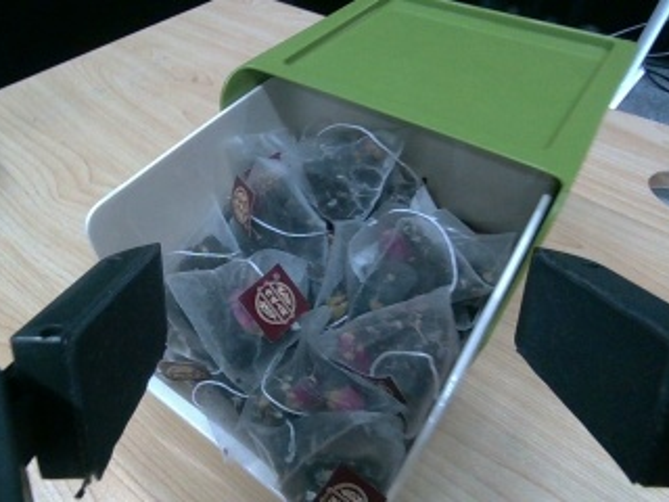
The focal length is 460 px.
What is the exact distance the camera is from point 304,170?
19.0 cm

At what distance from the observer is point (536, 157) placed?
159 mm

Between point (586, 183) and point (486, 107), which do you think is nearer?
point (486, 107)

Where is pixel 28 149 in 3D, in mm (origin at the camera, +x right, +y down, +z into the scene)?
(-258, -85, 360)

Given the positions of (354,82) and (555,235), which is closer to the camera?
(354,82)

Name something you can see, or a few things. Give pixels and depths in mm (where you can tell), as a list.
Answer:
- tea bags [314, 304]
- tray [168, 189]: 183 mm
- green sleeve [450, 72]: 207 mm

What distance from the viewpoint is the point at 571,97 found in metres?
0.19

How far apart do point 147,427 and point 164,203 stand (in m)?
0.11

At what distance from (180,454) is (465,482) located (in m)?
0.13

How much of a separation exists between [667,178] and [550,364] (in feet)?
1.20

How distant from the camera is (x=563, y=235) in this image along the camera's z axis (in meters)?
0.32

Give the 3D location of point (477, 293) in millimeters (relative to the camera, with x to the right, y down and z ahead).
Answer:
(50, 15, 165)

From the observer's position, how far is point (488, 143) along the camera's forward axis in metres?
0.16

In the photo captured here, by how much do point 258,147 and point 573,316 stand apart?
15.8 cm

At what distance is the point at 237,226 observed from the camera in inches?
7.49

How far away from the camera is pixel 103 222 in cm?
16.3

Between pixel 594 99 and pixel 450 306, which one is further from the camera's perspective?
pixel 594 99

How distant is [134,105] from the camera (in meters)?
0.41
